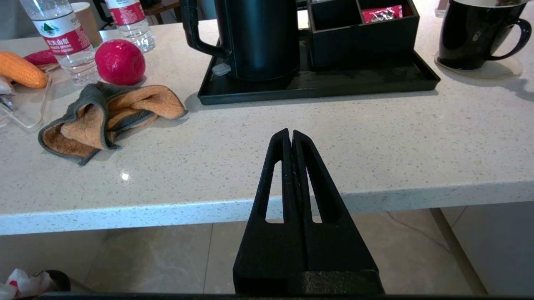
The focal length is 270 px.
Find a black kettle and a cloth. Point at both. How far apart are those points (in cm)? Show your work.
Black kettle: pixel (256, 48), depth: about 42.1 cm
Cloth: pixel (80, 136), depth: about 35.6 cm
Offset in the image plane: about 26.9 cm
Depth offset = 42.1 - 35.6 = 6.5 cm
Straight-line distance = sqrt(offset in the image plane^2 + depth offset^2) = sqrt(26.9^2 + 6.5^2) = 27.7 cm
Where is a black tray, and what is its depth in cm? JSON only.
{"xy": [401, 73], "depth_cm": 43.9}
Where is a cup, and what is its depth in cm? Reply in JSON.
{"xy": [481, 20], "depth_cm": 37.3}
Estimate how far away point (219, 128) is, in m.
0.387
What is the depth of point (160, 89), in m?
0.386
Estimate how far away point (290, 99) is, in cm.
42.3
